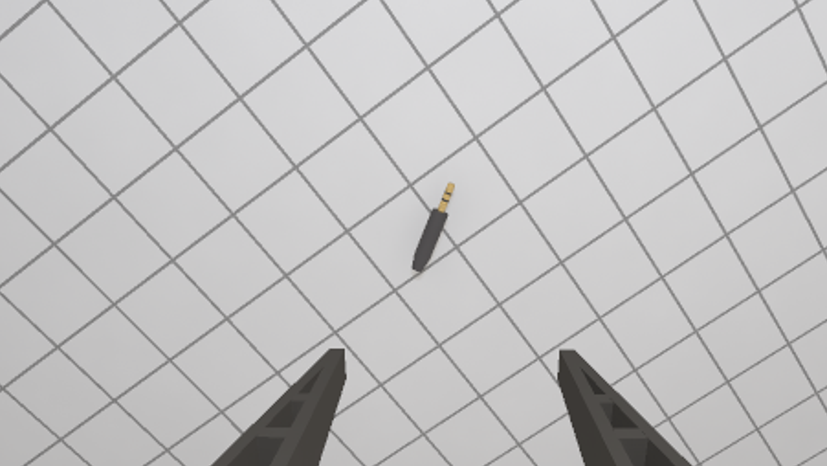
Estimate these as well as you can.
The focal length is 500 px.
Prompt: L/R offset to the plug from the tips (cm)? Format: JSON Count right as positive.
Response: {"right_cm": -0.9}

Prompt: In the picture from the camera on the wrist, what's the up/down difference between the plug and the gripper's direction line (cm)? Format: JSON Positive means up.
Response: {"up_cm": 1.0}

Prompt: How far off is the spot at pixel column 822, row 48 from the hand's fingertips (cm)? Format: JSON
Response: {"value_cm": 22.3}

Prompt: Should you shift left or right to be lined up with the spot at pixel column 708, row 112? Format: JSON
Response: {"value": "right"}

Prompt: With respect to the gripper, is the spot at pixel column 21, row 156 located on the left or on the right? Format: JSON
Response: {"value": "left"}

Prompt: Tool tip moves 5cm along its heading. Still short of the spot at pixel column 21, row 156 afterwards? Format: JSON
Response: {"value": true}

